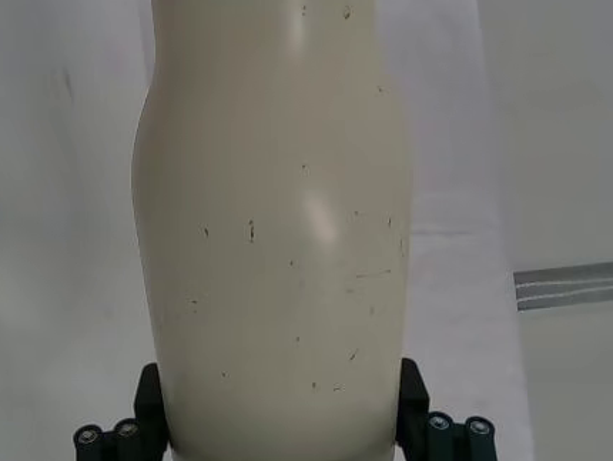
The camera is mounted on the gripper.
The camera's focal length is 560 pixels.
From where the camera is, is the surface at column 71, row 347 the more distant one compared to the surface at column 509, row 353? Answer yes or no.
no
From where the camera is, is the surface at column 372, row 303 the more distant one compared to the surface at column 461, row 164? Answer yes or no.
no
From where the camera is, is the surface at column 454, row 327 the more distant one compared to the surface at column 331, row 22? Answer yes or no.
yes
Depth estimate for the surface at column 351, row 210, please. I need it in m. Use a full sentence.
The surface at column 351, row 210 sits 0.118 m from the camera.
